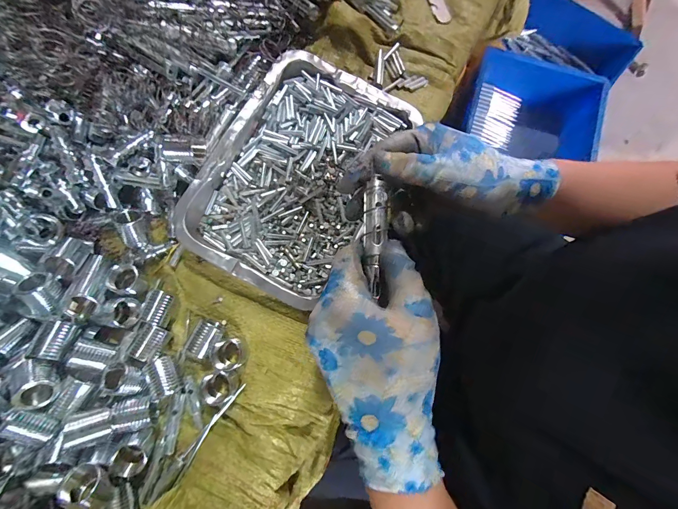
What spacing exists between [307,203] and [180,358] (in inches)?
8.09

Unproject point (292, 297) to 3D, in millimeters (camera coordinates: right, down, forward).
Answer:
(-46, 42, 324)

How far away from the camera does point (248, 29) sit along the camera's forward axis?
368mm

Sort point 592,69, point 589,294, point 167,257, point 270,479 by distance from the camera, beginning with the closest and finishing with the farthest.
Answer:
point 589,294 → point 270,479 → point 167,257 → point 592,69

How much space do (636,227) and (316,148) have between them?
0.298 meters

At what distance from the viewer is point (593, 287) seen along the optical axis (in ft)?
0.837

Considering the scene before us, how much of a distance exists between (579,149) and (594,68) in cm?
42.7

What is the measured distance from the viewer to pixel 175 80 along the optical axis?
359mm

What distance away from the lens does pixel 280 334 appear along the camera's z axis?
1.106 ft

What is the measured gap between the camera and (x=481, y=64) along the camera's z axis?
831 millimetres

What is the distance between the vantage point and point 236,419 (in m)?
0.314

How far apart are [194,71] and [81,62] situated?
0.109 m

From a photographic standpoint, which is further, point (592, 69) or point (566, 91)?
point (592, 69)

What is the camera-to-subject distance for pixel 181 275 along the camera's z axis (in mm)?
352

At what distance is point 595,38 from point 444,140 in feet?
4.051

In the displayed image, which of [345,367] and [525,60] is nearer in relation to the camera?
[345,367]

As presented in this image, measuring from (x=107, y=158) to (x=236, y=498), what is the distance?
333 millimetres

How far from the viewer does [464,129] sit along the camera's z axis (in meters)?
0.930

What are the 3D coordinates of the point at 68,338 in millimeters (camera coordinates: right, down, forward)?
(-248, 77, 303)

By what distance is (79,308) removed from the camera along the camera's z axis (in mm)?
311

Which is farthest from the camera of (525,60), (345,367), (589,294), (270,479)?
(525,60)

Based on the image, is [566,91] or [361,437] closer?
[361,437]

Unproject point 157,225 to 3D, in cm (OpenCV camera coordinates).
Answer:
(-20.2, -3.2, 36.9)
